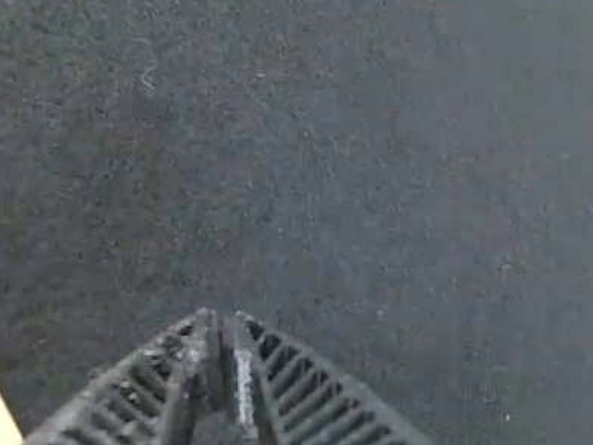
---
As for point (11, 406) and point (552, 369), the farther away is point (552, 369).
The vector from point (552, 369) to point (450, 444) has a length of 46 millimeters.
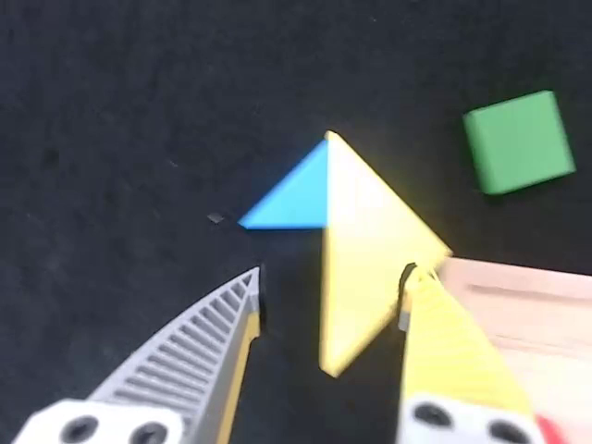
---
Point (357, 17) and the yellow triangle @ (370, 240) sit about 90 millimeters from each other.
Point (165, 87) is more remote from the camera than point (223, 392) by 72 millimeters.
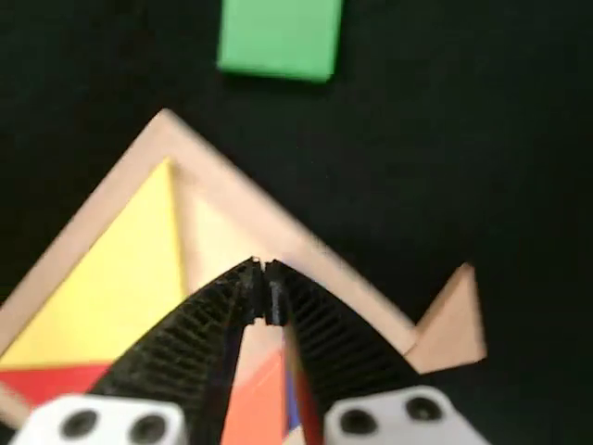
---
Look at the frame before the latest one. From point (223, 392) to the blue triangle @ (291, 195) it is 87 millimeters.
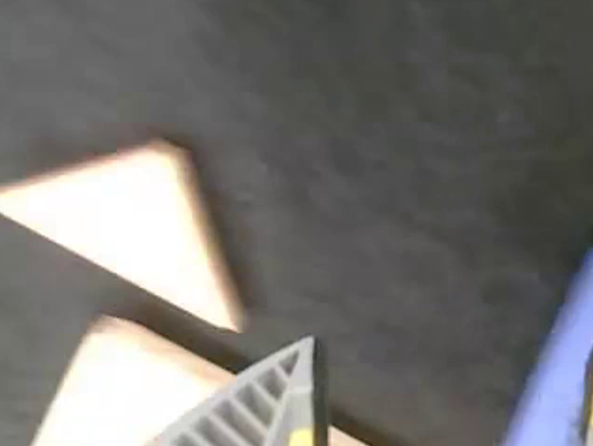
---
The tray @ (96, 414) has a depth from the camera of 165 millimeters.
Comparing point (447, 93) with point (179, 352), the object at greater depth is point (179, 352).
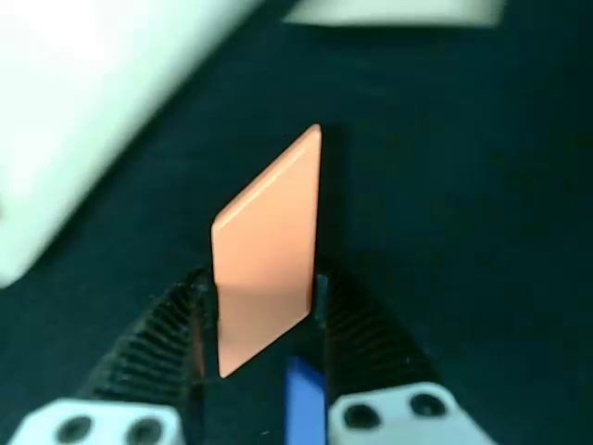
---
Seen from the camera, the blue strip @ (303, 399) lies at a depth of 137 millimeters.
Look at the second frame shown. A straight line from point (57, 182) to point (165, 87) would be 54 millimeters long.
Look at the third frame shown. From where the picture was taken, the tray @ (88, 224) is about 143 millimeters away.
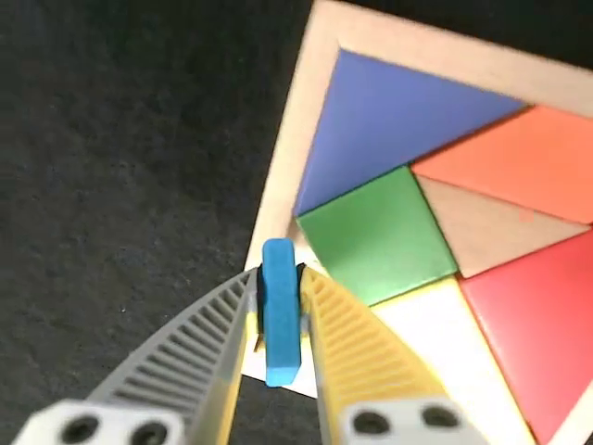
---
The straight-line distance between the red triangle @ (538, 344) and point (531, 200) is 44 millimeters.
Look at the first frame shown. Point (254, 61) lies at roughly 219 millimeters from the camera.
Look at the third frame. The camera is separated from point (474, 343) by 155 millimeters.
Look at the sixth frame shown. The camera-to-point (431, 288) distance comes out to 124 millimeters.
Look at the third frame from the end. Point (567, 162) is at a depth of 139 millimeters.
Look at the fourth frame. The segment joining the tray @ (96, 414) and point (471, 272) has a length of 75 millimeters.
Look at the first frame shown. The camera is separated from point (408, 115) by 234 millimeters.
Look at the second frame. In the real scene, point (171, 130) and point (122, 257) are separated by 52 millimeters, point to point.
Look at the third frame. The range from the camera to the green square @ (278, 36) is 134 millimeters.
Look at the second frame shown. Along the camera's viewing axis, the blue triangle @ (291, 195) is 163 millimeters out.
